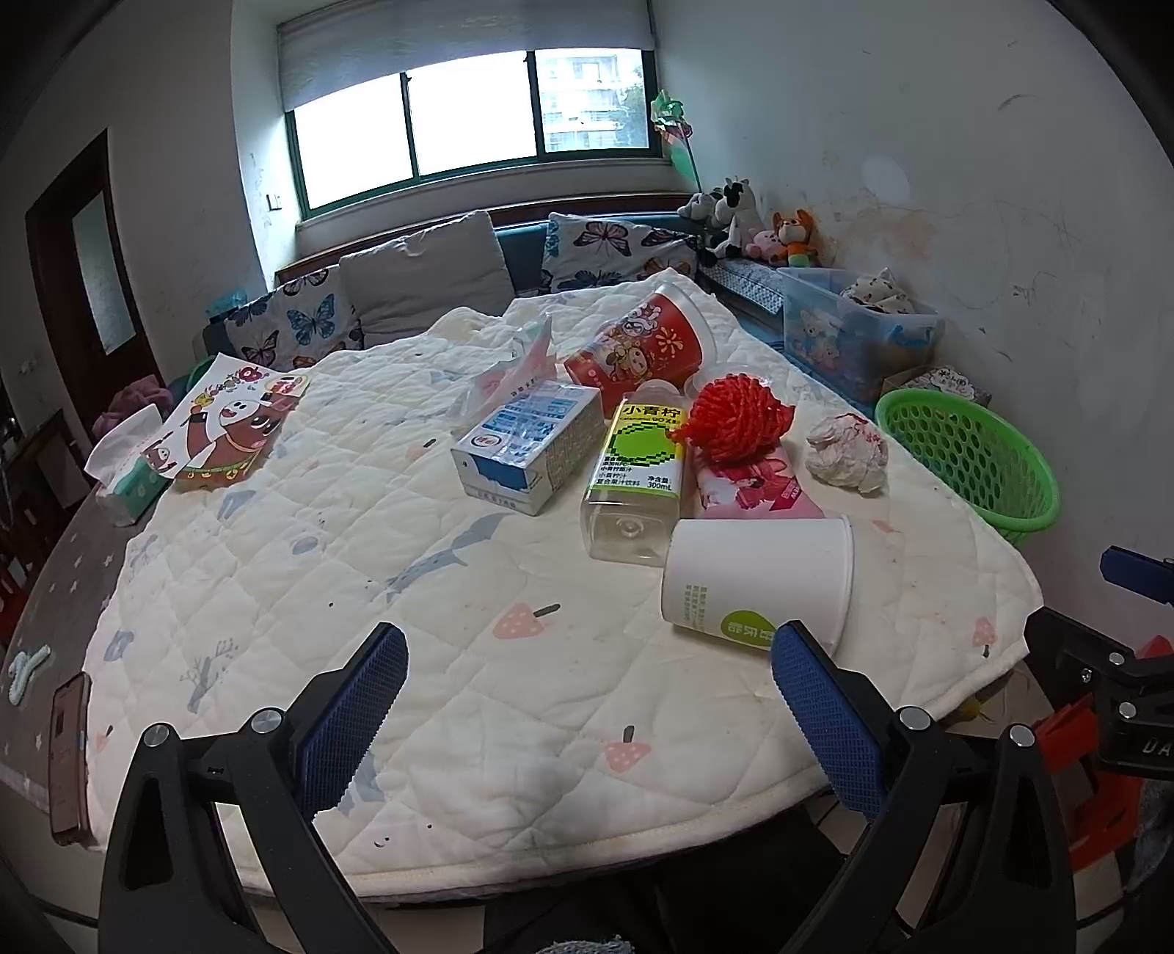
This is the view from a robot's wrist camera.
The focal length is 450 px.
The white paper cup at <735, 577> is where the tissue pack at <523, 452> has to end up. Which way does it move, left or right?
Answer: Right.
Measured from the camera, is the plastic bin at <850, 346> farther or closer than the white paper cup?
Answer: Farther.
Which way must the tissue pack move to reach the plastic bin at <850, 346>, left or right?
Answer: Right.
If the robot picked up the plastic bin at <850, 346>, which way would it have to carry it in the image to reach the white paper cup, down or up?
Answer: Down.
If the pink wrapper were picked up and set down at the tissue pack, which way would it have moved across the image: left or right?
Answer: Left.
